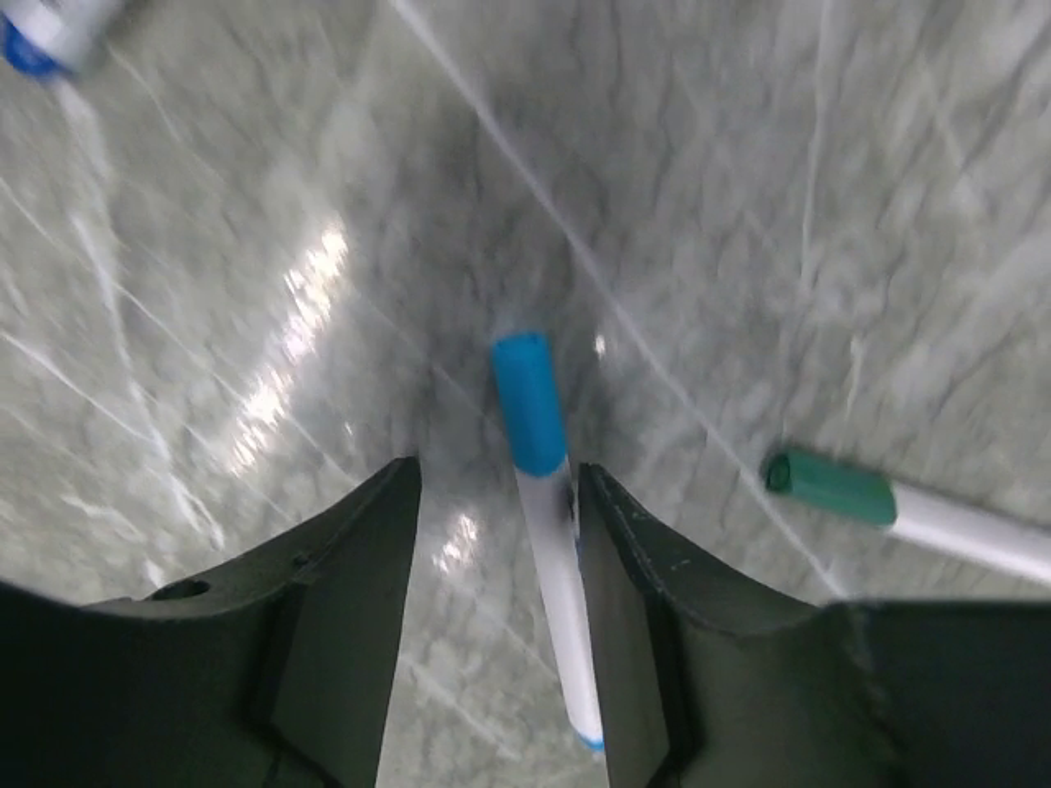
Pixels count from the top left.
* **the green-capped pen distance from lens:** 154 mm
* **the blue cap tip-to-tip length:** 33 mm
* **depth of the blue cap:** 140 mm
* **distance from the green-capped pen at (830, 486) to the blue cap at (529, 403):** 77 mm
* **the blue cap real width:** 13 mm
